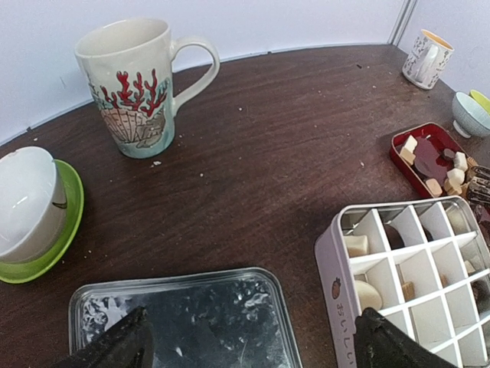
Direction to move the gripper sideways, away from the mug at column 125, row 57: right.
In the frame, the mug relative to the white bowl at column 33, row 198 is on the right.
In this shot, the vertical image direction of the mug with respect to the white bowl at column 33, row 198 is up.
